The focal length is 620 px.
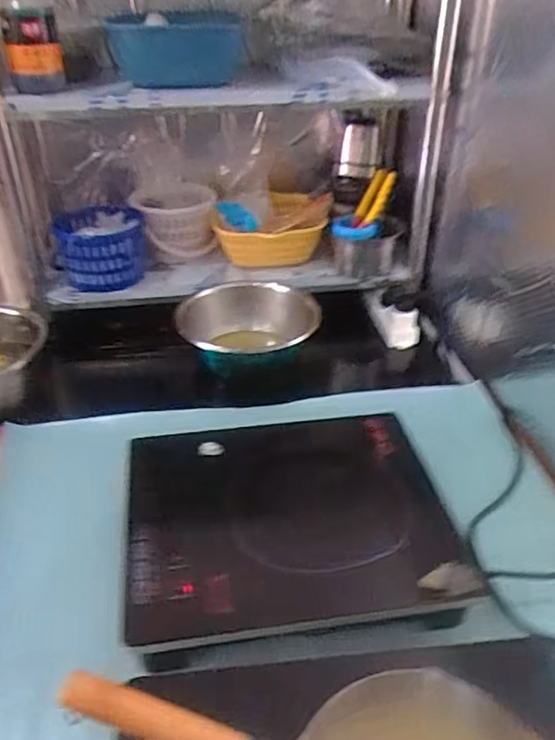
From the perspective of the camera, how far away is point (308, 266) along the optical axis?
4.203 ft

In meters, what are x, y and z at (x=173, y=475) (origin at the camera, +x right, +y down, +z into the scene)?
(-0.135, 0.138, 0.804)

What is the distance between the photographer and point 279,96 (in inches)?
40.99

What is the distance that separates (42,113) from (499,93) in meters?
0.78

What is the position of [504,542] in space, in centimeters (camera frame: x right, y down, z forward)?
(27.5, 21.0, 75.3)

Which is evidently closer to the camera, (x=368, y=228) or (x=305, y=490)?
(x=305, y=490)

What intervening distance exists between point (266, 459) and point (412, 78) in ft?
2.39

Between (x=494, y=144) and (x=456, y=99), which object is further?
(x=494, y=144)

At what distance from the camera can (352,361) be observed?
1336 mm

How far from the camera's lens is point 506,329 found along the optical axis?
44.87 inches

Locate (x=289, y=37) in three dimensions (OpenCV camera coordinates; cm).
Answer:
(1.9, -55.1, 104.3)

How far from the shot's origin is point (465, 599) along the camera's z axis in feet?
2.15

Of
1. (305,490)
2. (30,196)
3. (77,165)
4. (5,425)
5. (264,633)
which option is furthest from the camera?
(77,165)

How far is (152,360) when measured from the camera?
1253 mm

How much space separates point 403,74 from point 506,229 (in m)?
0.34

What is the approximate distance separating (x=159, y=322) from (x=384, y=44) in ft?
2.18

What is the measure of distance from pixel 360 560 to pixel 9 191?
92.9 cm

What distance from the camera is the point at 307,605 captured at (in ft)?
2.10

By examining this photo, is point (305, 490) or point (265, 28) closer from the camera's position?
point (305, 490)

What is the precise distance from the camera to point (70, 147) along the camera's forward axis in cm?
136.0

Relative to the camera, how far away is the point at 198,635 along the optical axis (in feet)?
2.04

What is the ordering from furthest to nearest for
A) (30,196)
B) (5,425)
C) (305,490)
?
(30,196) → (5,425) → (305,490)

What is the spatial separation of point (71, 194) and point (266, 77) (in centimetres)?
59.7
